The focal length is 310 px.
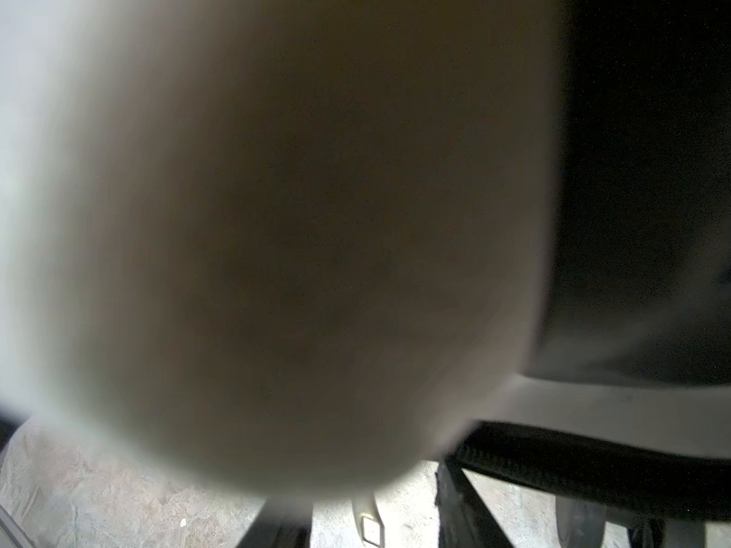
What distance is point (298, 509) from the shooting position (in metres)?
0.069

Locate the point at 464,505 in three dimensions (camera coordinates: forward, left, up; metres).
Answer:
(0.065, -0.022, -0.048)

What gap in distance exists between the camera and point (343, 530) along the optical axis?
0.717 ft

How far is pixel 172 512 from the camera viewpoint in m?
0.298

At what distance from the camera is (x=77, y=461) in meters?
0.391

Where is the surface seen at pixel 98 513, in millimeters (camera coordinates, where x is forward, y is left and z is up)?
(350, 317, -266)

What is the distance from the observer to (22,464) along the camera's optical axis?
0.453 metres

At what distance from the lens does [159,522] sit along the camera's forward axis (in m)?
0.303

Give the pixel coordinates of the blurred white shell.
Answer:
(277, 214)

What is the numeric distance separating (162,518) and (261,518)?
355 millimetres

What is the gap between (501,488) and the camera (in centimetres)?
18.2

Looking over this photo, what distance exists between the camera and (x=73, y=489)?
38.2 centimetres
